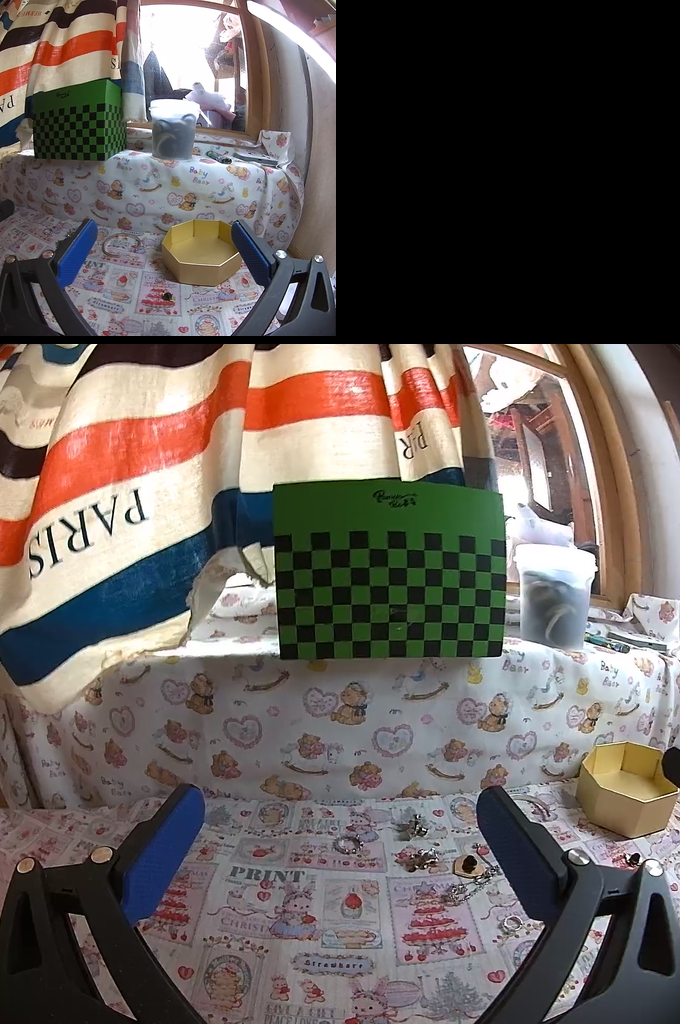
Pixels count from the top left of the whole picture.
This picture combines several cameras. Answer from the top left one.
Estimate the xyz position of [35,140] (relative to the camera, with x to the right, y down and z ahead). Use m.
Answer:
(-0.259, -0.057, 0.227)

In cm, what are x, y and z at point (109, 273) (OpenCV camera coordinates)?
(-8.0, 14.5, 17.1)

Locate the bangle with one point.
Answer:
(121, 243)

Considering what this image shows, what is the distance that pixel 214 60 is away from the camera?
100.5 cm

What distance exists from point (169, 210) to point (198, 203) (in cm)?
5.5

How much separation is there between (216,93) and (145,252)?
0.44 meters

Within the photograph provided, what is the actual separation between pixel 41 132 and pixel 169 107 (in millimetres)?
244

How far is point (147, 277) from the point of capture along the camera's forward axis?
177mm

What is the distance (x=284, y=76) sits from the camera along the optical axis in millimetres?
292

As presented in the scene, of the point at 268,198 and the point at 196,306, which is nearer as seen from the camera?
the point at 196,306

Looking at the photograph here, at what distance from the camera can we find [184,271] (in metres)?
0.16

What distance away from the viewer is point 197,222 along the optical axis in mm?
270

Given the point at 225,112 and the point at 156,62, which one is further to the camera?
the point at 156,62

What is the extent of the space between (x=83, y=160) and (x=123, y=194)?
9.3cm

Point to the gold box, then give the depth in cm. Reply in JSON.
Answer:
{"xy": [200, 254], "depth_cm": 22.2}

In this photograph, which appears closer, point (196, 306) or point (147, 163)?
point (196, 306)

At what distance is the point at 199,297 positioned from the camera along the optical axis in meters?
0.14

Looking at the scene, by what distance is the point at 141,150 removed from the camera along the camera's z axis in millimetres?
346

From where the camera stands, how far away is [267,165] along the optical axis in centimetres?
28.4
